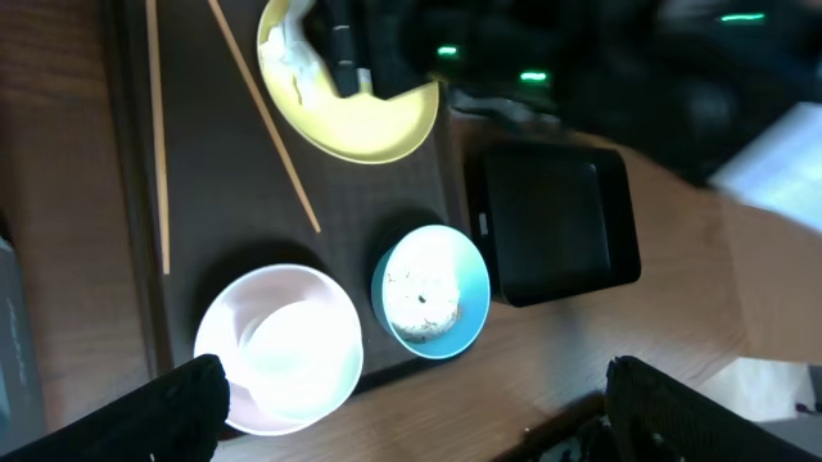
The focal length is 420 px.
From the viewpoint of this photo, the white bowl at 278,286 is 12 inches away.
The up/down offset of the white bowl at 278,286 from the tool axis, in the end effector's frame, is 4 inches down.
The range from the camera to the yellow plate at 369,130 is 16 inches.
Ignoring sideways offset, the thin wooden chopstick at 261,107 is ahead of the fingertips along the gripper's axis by 12 inches.
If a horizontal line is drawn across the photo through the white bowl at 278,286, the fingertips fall below it.
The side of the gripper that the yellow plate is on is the left.
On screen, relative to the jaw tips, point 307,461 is lower.
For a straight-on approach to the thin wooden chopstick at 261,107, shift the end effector 5 inches left and 0 inches up.
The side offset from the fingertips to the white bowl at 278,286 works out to 4 inches left.
